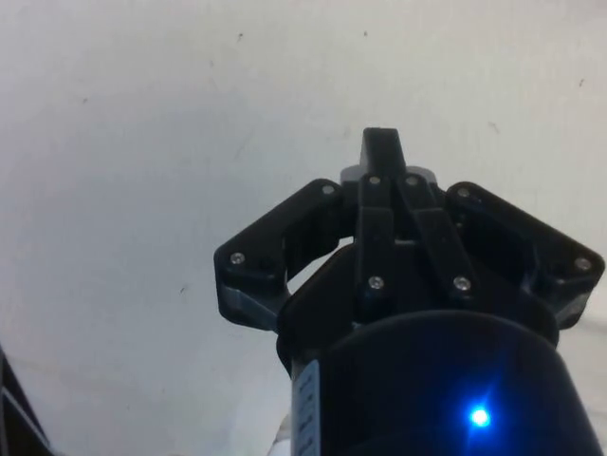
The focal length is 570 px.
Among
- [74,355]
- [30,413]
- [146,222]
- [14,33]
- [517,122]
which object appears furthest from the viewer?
[30,413]

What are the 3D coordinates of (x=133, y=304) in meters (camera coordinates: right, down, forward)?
(-0.188, 0.072, 0.633)

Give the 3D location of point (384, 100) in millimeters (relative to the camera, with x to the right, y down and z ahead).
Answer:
(68, -118, 496)

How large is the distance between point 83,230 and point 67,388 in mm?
248

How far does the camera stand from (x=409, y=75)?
484 millimetres

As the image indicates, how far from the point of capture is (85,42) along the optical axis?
1.524 feet

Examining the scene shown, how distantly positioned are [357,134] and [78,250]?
30.5 centimetres

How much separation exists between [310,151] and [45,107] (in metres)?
0.231

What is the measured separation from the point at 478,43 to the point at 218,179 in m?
0.253

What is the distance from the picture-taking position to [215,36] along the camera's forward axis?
463mm

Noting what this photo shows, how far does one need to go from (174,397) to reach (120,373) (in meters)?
0.073

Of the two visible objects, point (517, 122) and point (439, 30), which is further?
point (517, 122)

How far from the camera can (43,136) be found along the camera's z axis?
1.684 feet

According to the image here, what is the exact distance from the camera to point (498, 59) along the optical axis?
1.564 ft

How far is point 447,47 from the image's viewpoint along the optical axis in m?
0.471

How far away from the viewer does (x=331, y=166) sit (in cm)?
53.4

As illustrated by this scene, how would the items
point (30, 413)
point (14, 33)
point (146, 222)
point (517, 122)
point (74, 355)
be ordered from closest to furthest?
point (14, 33), point (517, 122), point (146, 222), point (74, 355), point (30, 413)

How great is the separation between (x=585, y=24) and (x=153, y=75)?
13.79 inches

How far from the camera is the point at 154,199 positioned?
553mm

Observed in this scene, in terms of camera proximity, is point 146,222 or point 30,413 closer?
point 146,222

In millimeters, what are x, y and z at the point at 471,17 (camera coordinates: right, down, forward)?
(131, -173, 457)

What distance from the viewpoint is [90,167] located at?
532mm
